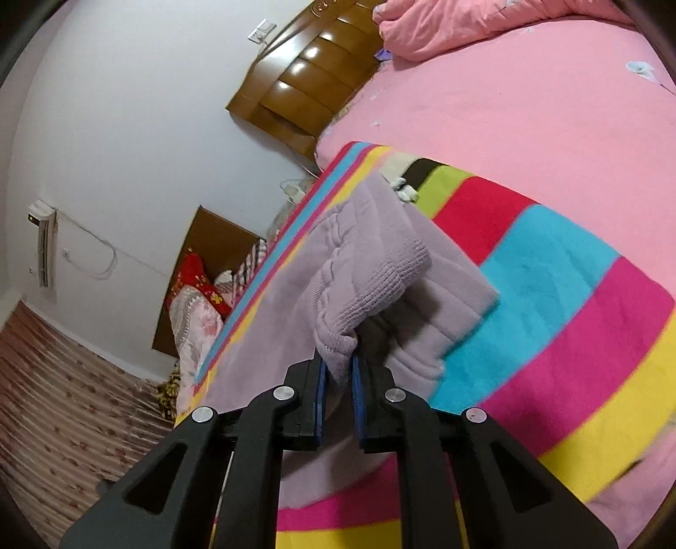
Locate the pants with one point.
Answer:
(431,304)

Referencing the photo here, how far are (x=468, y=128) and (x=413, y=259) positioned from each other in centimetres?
34.4

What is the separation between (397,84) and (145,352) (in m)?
2.80

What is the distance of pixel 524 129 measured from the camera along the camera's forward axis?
21.9cm

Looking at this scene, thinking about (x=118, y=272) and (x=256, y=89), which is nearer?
(x=256, y=89)

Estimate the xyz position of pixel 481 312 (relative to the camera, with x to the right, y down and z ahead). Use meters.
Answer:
(0.073, 0.017, 0.119)

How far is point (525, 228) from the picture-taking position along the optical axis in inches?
4.76

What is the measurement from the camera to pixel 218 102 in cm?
114.2

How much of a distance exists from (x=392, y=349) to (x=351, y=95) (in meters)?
1.42

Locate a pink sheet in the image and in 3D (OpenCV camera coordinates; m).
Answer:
(528,106), at (0.255, -0.232, 0.221)

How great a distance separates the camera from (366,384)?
0.08m

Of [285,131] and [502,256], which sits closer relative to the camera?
[502,256]

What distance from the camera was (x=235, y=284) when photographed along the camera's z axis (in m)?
1.59

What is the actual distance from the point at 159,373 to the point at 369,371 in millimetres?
2933

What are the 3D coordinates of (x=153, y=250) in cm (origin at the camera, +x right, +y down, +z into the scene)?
(-132.5, -20.4, 152.1)

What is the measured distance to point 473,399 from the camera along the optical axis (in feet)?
0.34

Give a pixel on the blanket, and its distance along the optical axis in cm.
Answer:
(549, 321), 9.2 cm

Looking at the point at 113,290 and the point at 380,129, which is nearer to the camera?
the point at 380,129

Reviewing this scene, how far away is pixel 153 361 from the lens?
2.04 meters

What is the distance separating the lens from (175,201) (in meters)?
1.40
